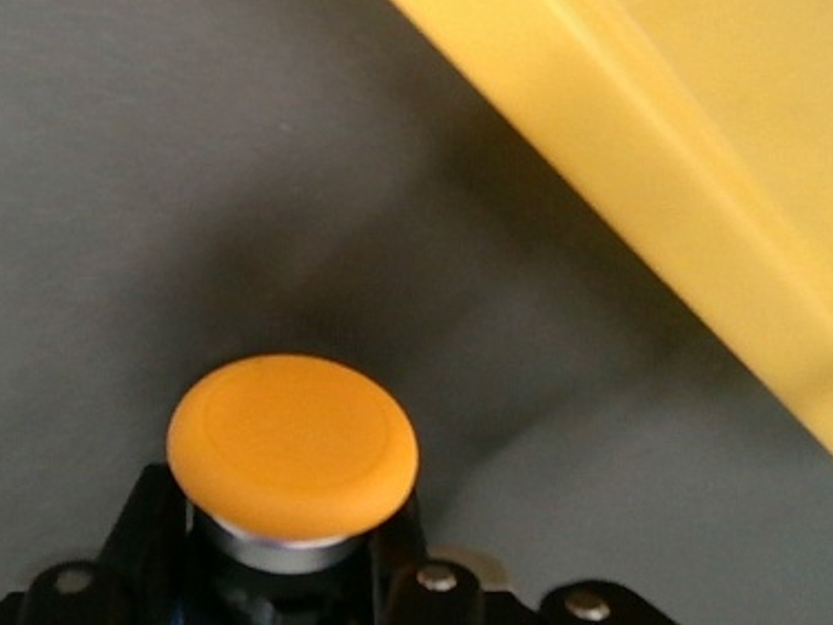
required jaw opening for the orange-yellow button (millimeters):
37
